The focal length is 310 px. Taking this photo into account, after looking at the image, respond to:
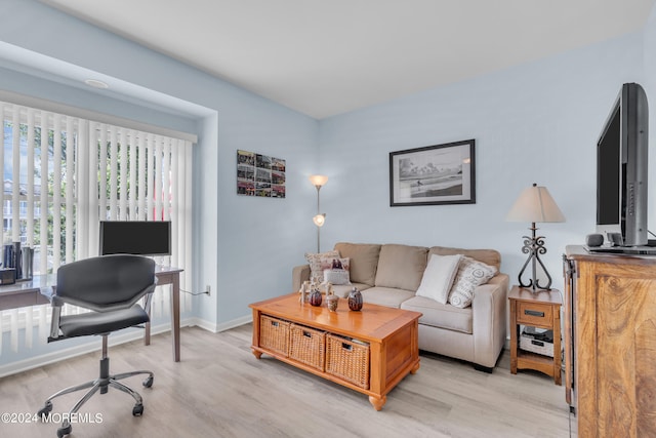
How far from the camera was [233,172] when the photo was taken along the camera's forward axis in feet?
11.1

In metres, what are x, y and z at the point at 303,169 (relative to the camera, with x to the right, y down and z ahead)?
(-0.33, -0.67, 4.23)

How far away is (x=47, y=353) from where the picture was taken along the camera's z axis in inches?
98.0

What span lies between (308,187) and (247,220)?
1.08 metres

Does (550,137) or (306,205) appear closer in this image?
(550,137)

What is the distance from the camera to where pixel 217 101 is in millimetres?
3225

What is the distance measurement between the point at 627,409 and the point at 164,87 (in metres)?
3.51

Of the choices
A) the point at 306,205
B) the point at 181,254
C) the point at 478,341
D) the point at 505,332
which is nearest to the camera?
the point at 478,341

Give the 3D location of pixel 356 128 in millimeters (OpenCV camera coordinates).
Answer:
(370, -1183, 4070)

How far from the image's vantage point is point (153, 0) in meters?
2.05

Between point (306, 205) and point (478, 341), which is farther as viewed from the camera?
point (306, 205)

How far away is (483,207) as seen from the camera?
3100 mm

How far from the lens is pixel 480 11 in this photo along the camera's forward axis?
2.17 meters

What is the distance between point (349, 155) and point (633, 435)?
11.7 feet

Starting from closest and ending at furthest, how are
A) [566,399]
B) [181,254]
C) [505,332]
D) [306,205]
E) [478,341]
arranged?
[566,399], [478,341], [505,332], [181,254], [306,205]

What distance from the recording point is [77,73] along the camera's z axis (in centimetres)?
239

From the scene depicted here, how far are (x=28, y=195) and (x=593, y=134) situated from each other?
178 inches

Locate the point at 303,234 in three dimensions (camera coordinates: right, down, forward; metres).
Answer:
(-0.33, 0.21, 4.23)

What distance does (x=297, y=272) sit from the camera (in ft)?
11.3

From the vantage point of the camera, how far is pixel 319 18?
2254mm

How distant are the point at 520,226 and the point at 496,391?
1.51 meters

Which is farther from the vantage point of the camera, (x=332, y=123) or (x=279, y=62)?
(x=332, y=123)

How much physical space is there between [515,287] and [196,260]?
3.15 metres
